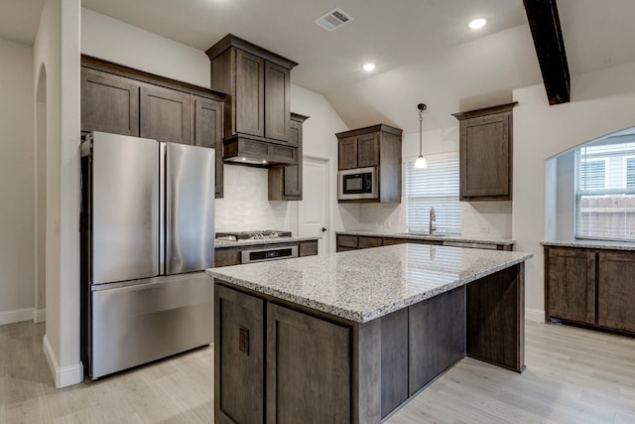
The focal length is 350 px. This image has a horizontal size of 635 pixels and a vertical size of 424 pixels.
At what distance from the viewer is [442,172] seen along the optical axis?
5121mm

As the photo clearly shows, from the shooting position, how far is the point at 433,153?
16.9ft

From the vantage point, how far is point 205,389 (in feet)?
7.98

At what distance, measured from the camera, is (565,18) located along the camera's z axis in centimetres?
314

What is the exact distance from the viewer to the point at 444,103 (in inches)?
184

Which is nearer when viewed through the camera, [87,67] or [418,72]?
[87,67]

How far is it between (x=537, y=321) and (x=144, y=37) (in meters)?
5.22

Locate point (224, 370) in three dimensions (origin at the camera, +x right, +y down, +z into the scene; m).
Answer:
(-0.50, 0.85, 1.86)

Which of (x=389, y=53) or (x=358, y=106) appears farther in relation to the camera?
(x=358, y=106)

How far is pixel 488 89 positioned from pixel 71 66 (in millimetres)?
4257

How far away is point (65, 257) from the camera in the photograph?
249 cm

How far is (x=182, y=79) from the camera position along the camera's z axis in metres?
3.84

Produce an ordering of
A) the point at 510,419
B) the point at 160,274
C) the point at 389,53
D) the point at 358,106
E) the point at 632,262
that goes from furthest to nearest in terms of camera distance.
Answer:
the point at 358,106 → the point at 389,53 → the point at 632,262 → the point at 160,274 → the point at 510,419

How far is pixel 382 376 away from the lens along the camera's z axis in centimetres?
205

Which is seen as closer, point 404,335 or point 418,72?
point 404,335

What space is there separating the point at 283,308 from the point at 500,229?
12.8ft

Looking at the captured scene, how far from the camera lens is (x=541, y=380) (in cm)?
256

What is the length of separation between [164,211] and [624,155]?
4958mm

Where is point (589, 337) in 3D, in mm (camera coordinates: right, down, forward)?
(2688, 1234, 3426)

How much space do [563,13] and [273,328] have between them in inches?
144

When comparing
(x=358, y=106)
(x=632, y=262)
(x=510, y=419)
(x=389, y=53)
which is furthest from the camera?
(x=358, y=106)

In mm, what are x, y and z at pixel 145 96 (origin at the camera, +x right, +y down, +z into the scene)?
(-1594, -1066, 3215)

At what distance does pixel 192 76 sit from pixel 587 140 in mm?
4306
